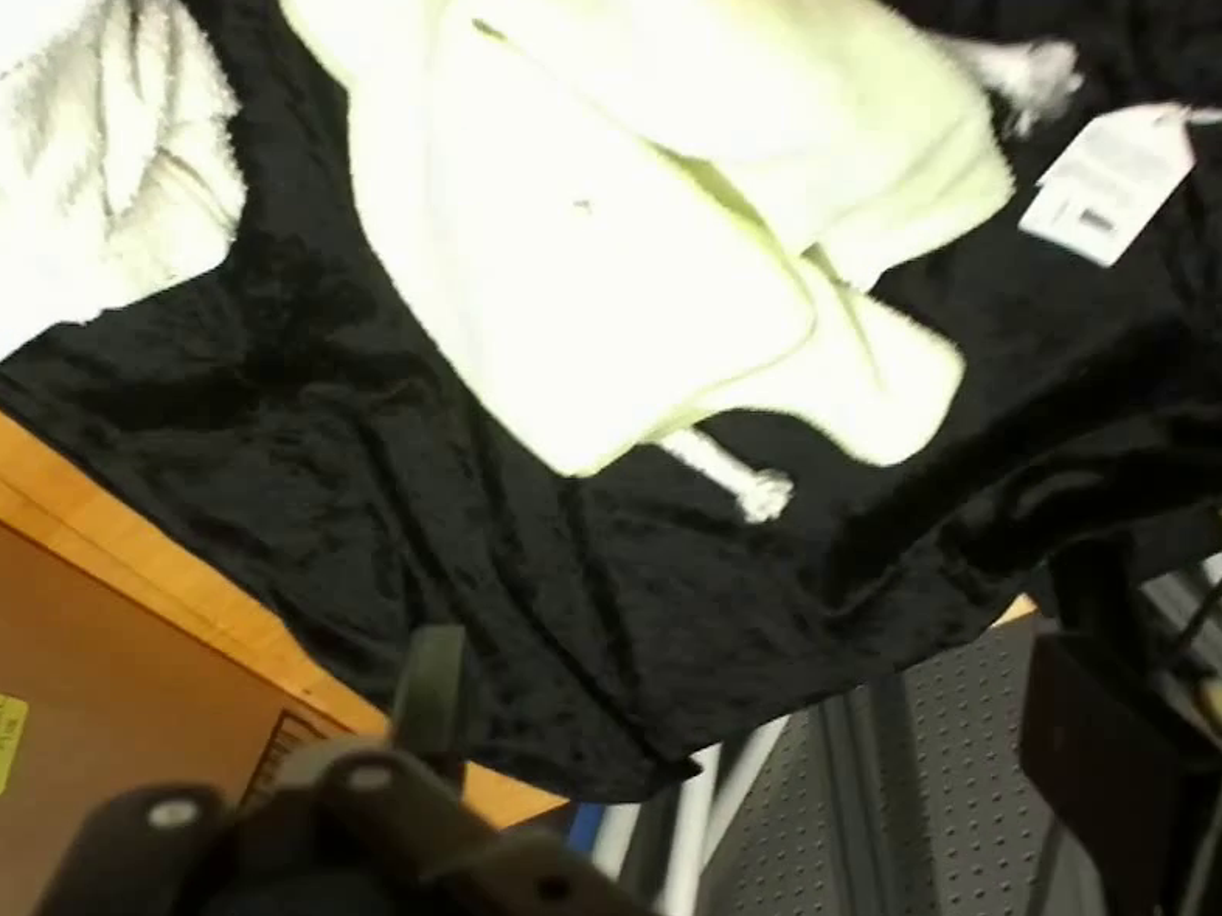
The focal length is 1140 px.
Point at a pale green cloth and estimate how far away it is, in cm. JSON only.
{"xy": [595, 219], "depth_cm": 32.6}
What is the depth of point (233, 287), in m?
0.450
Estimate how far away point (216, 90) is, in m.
0.384
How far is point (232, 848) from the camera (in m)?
0.110
